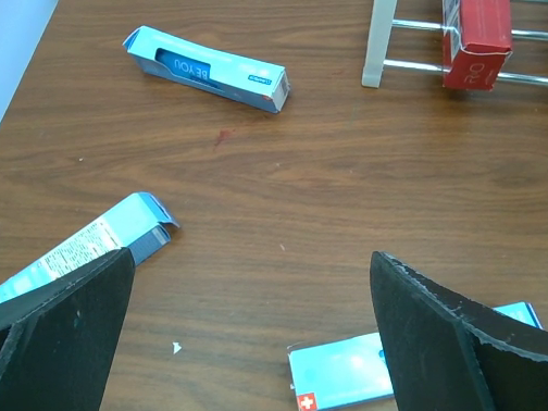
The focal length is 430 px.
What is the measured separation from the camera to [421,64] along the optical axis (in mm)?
385

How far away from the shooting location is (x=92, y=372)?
0.116 metres

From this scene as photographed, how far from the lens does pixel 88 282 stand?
0.373ft

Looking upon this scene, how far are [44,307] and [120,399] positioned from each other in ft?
0.784

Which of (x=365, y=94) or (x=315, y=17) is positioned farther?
(x=315, y=17)

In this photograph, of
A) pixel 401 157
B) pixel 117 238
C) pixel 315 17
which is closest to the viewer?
pixel 117 238

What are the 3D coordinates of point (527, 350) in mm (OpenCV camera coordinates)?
(41, 23, 68)

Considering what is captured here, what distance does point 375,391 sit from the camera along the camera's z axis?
0.847ft

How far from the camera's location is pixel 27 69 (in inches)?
18.27

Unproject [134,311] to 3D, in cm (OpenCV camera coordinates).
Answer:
(-10.7, 8.1, 32.6)

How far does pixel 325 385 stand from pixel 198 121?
0.264m

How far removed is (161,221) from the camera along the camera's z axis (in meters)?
0.327

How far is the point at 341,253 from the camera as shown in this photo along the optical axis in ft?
1.103

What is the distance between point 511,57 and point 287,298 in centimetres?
33.3

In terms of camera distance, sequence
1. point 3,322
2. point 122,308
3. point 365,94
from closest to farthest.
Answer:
point 3,322, point 122,308, point 365,94

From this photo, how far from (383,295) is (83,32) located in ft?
1.625

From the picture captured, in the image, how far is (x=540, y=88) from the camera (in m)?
0.400

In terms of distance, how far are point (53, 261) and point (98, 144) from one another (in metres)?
0.137

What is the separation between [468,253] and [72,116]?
15.35 inches

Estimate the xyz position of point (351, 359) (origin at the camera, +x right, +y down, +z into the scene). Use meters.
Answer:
(0.049, 0.096, 0.267)

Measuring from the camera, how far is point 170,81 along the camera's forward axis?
43.8 centimetres

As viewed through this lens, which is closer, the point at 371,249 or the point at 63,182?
the point at 371,249

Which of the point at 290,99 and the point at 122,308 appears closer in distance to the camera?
the point at 122,308
